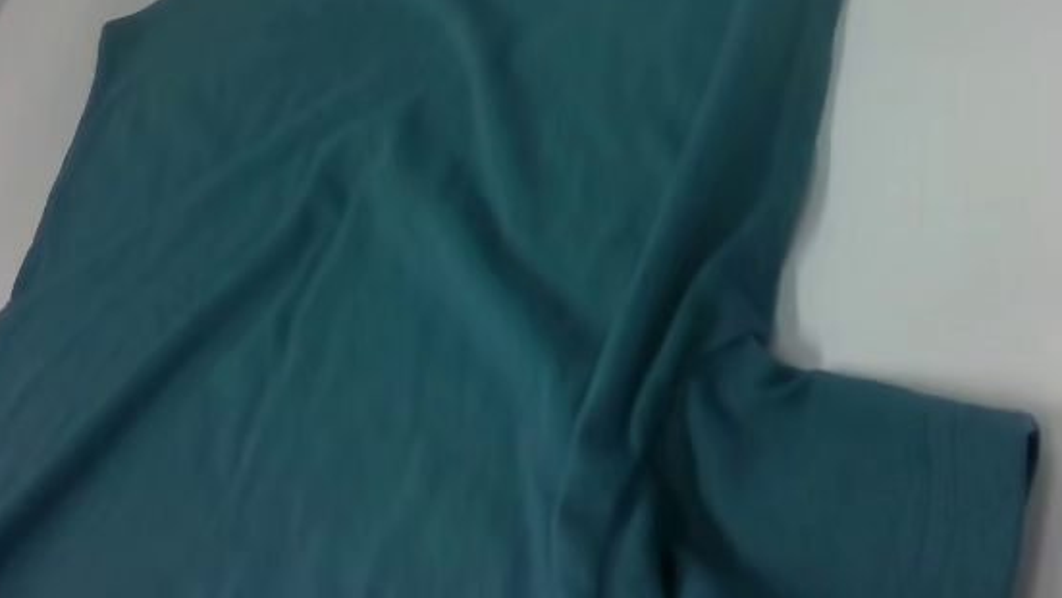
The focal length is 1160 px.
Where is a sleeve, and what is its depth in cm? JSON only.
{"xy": [835, 502], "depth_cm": 24.7}
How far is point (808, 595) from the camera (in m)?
0.239
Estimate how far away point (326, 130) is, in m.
0.516
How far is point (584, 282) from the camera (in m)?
0.339
